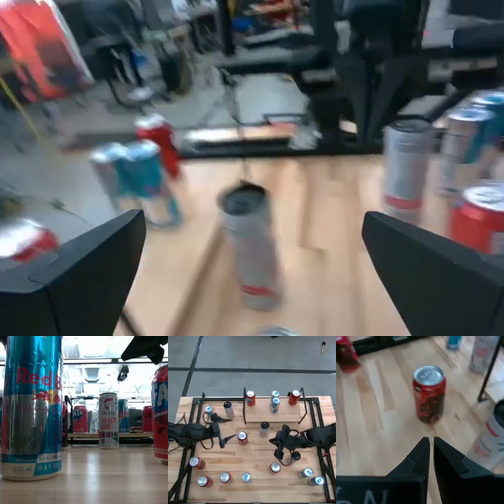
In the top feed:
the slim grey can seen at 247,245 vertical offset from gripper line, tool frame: down: 13 centimetres
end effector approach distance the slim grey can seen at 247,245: 18 centimetres
